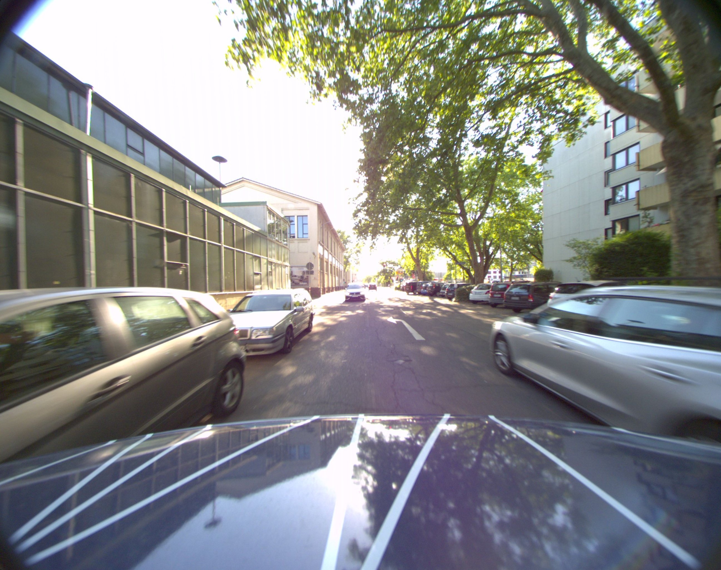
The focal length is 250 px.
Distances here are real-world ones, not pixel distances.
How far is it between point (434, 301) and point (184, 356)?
20.6 metres

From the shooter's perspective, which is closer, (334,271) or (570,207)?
(570,207)

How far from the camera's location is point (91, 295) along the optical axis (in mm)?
5351

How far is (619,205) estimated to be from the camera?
20593mm

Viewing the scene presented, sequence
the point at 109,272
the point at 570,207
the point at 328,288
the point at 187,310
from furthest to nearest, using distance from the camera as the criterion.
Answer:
the point at 328,288 > the point at 570,207 > the point at 109,272 > the point at 187,310

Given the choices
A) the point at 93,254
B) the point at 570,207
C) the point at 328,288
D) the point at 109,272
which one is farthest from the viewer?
the point at 328,288

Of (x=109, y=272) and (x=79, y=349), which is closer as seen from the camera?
(x=79, y=349)

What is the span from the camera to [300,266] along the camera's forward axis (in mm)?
30341

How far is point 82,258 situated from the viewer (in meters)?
5.17

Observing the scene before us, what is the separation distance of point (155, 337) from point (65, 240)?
490 cm

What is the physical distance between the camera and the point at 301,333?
281 inches

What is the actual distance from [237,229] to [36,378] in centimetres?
1047

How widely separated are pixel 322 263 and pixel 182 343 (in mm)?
33061

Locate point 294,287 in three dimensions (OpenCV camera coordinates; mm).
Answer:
(-8088, -9, 30378)

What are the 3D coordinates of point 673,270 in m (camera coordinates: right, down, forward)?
(7.81, -0.44, 6.34)

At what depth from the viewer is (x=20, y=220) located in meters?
4.26

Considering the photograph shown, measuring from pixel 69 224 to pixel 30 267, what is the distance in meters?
1.11

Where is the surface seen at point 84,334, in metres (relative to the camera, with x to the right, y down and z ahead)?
(-1.93, 0.32, 1.77)

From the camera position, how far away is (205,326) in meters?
2.99

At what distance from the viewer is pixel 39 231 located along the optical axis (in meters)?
4.48

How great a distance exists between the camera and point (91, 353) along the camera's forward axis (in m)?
1.74

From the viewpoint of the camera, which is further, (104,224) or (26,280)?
(104,224)

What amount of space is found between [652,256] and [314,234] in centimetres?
2712
